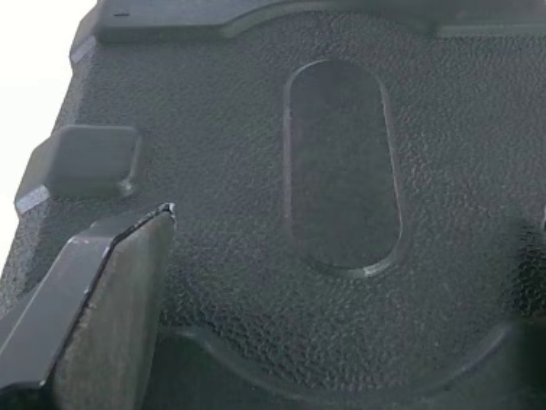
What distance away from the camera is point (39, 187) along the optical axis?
4.27 inches

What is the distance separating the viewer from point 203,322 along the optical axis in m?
0.094

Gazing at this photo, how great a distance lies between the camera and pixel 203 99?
0.403 ft

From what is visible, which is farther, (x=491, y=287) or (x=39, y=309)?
(x=491, y=287)

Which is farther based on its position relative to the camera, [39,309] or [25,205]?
[25,205]

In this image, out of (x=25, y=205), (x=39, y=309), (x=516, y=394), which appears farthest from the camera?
(x=25, y=205)

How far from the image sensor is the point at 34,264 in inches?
3.99

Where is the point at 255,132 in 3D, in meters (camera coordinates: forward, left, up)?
(0.117, 0.003, 0.015)

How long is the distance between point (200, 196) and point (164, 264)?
0.074 feet

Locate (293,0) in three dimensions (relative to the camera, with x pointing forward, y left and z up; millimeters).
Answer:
(136, -5, 49)

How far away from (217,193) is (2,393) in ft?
0.190

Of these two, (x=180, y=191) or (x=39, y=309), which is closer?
(x=39, y=309)

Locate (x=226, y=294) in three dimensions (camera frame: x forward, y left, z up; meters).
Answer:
(0.097, 0.008, -0.015)

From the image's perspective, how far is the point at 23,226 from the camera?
10.9cm

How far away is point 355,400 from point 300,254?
2.8cm

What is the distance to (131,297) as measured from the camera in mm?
76

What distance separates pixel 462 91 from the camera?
0.401ft

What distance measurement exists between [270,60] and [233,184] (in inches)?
1.37

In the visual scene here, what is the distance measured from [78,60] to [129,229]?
0.223ft

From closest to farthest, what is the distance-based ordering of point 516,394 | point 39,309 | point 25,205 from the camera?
point 39,309, point 516,394, point 25,205

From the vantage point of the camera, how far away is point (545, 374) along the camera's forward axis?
8.7cm

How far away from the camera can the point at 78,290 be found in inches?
2.68

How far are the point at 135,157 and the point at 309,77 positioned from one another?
0.041m
